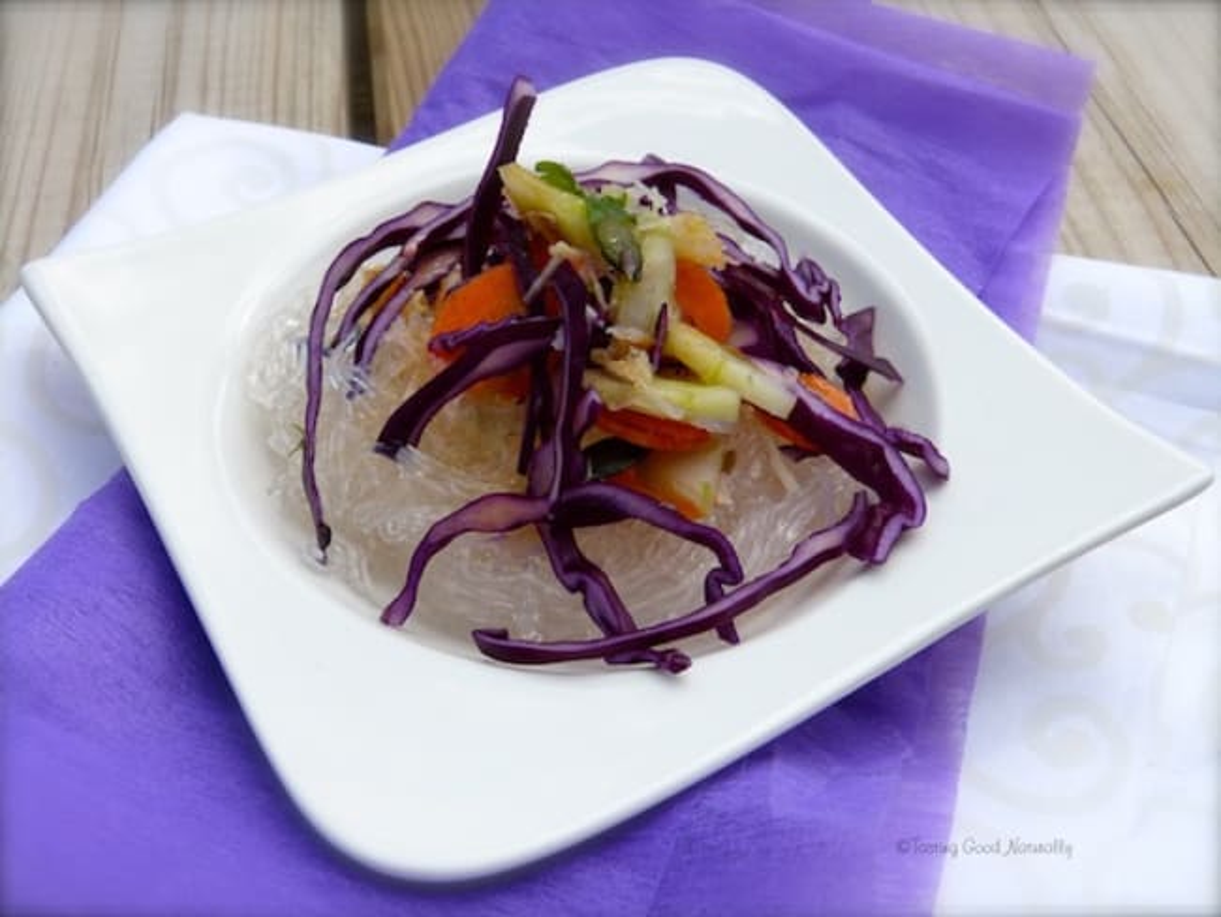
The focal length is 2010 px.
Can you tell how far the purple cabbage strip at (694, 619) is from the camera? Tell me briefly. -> Somewhere near 40.5 centimetres.
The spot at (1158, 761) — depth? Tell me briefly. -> It's roughly 41.4 centimetres from the lens.
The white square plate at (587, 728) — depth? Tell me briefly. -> It's about 38.1 centimetres away.
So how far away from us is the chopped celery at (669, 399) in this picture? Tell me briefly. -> Roughly 41.2 centimetres.
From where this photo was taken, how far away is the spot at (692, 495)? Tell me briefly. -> The depth is 42.3 centimetres.
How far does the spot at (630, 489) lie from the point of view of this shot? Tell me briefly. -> Looks like 41.6 centimetres.
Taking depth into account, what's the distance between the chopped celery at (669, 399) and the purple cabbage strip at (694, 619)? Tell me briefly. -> Close to 4.5 centimetres.
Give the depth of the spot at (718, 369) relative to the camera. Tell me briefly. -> That's 42.3 centimetres.
